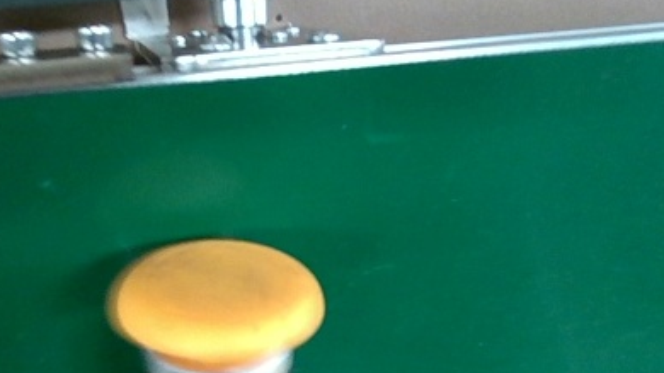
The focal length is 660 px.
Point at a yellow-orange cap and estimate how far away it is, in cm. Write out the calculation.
Position in the image: (213, 305)
Opposite edges: (116, 328), (315, 279)
Size in pixels = √((315 − 116)² + (328 − 279)²) = 205 px
True size ≈ 3.8 cm
Distance = focal length × true size ÷ size in pixels = 660 × 3.8 ÷ 205 = 12.2 cm
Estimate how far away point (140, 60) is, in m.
0.180
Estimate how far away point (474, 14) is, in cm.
22.1
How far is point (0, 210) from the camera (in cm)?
13.1
